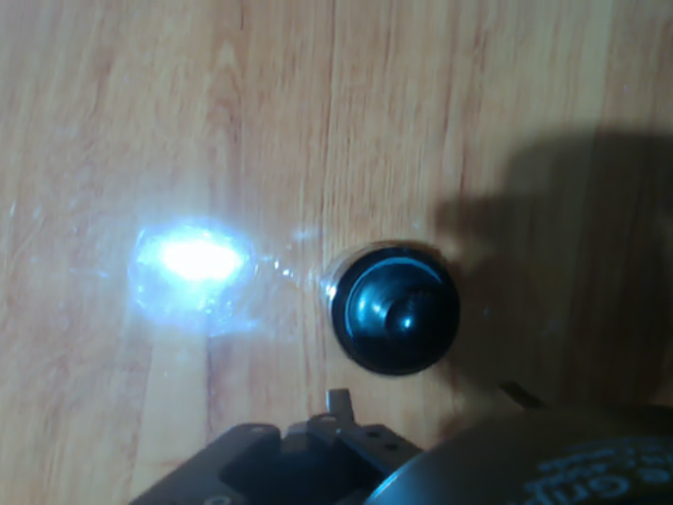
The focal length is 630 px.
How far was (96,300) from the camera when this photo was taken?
1.361 feet

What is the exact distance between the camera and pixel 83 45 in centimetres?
41.4

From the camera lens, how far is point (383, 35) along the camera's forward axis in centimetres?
42.7

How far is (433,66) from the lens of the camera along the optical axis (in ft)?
1.409

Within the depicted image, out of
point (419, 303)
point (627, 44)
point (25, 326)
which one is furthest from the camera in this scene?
point (627, 44)

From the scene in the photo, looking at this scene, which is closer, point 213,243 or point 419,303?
point 419,303

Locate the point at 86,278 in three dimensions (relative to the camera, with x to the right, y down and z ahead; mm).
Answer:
(-165, 17, 414)

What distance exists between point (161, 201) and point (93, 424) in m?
0.154

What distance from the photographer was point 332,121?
425mm

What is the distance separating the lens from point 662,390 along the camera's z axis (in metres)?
0.442

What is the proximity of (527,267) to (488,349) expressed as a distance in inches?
2.44

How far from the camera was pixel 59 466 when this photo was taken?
0.413 meters

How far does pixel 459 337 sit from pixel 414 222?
0.274 ft

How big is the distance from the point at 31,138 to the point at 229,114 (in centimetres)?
13.0

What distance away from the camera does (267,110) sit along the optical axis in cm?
42.2

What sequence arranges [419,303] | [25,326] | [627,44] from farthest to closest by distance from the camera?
1. [627,44]
2. [25,326]
3. [419,303]

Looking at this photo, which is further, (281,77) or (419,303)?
(281,77)

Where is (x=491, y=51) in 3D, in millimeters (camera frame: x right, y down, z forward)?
(104, -135, 432)

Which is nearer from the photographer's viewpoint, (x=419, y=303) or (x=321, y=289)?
(x=419, y=303)

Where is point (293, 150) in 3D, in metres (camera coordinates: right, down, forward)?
(-0.029, -0.068, 0.423)

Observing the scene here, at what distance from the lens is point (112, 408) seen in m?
0.416

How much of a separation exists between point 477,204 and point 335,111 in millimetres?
114

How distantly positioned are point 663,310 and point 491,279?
12.0cm
